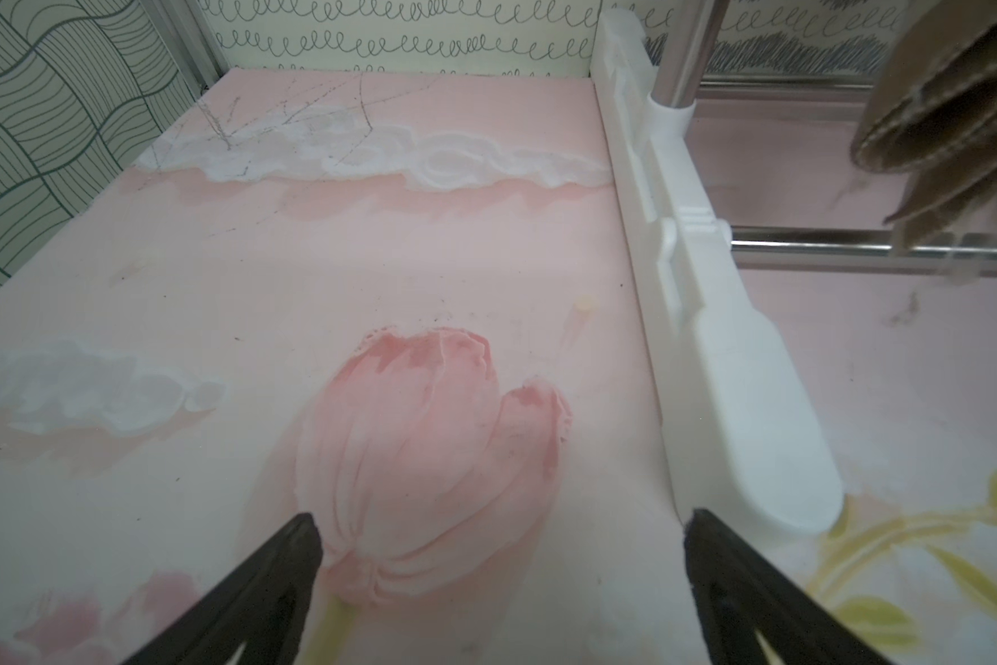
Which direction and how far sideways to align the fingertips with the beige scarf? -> 134 mm right.
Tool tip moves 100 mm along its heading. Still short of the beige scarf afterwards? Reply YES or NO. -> NO.
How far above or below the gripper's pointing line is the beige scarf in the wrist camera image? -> 89 mm up.
